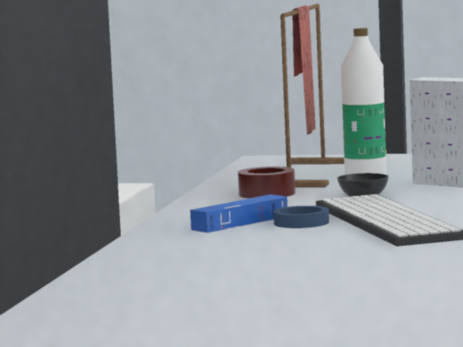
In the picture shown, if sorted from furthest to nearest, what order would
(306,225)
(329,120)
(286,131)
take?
(329,120), (286,131), (306,225)

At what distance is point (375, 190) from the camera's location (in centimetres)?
340.2

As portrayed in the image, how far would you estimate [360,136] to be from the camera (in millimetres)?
3667

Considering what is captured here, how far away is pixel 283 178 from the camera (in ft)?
11.421

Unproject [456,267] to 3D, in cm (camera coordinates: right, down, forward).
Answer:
(35.1, 14.8, 274.5)

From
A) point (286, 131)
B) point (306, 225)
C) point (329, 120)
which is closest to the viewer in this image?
point (306, 225)

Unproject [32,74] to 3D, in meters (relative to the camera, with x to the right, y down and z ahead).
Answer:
(-0.410, -0.203, 3.613)

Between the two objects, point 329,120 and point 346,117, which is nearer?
point 346,117

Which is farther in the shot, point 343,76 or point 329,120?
point 329,120

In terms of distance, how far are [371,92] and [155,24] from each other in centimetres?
340.0

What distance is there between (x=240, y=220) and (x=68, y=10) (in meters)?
0.876

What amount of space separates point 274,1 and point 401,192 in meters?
3.209

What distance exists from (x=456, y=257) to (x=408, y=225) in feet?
0.726

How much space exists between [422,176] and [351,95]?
239 millimetres

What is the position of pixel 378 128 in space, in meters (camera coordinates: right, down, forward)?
(0.308, -0.095, 3.673)

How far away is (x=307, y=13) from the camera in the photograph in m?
3.747

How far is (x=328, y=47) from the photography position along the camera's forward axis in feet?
21.289

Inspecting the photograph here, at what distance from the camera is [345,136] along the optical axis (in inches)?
145.40

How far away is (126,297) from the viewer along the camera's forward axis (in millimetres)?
2640

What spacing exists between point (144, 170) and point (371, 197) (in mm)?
3841

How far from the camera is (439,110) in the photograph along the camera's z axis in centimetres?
351.4

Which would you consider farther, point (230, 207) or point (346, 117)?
point (346, 117)

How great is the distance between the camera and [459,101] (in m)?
3.483
